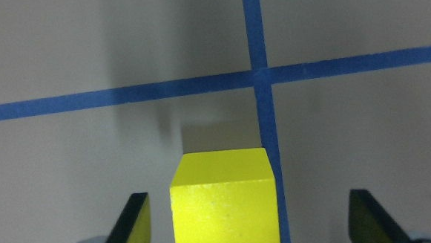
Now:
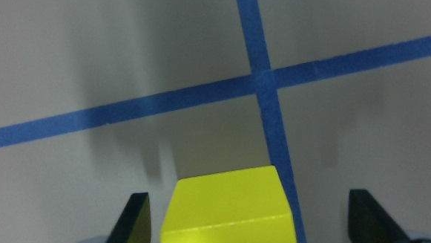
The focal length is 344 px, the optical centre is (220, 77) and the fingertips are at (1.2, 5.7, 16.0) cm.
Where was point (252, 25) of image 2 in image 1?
[255, 29]
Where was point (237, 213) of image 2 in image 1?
[232, 177]
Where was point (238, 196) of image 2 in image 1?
[233, 166]
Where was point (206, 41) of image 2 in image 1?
[215, 39]
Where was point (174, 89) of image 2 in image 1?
[186, 77]
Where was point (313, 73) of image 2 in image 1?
[302, 73]
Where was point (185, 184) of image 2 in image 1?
[189, 157]
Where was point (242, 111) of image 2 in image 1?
[241, 100]
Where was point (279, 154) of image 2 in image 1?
[269, 139]
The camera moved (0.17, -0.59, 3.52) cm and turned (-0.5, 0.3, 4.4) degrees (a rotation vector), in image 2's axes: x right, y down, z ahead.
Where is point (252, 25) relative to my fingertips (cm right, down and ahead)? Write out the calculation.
Match in image 1: (255, 29)
Lens distortion: small
Corrected for the turn = (255, 29) rotated by (0.5, -0.3, -4.4) degrees = (249, 23)
Parallax in x = 249 - 252 = -3 px, too small to triangulate
Depth ≈ 16.7 cm
Right of the camera = (x - centre x) · depth / focal length = (252 - 220) · 16.7 / 344 = 1.6 cm
Down from the camera = (y - centre y) · depth / focal length = (25 - 77) · 16.7 / 344 = -2.5 cm
From the fingertips = (right, down, depth) - fingertips = (1.6, -2.5, 16.7) - (1.2, 5.7, 16.0) = (0.4, -8.2, 0.7) cm
Between the fingers? no
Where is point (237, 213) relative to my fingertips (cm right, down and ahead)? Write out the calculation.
Match in image 1: (232, 177)
Lens distortion: small
Corrected for the turn = (232, 177) rotated by (0.5, -0.3, -4.4) degrees = (238, 173)
Parallax in y = 173 - 213 = -40 px
Pixels from centre = 173 - 77 = 96 px
Depth = (focal length · move down - pixels from centre · move ahead) / parallax = (344 · (-0.59) - 96 · 3.52) / (-40) = (-202.96 - 337.92) / (-40) = -540.88 / (-40) = 13.5 cm
Right of the camera = (x - centre x) · depth / focal length = (237 - 220) · 13.5 / 344 = 0.7 cm
Down from the camera = (y - centre y) · depth / focal length = (213 - 77) · 13.5 / 344 = 5.3 cm
From the fingertips = (right, down, depth) - fingertips = (0.7, 5.3, 13.5) - (1.2, 5.7, 16.0) = (-0.5, -0.4, -2.5) cm
Between the fingers? yes
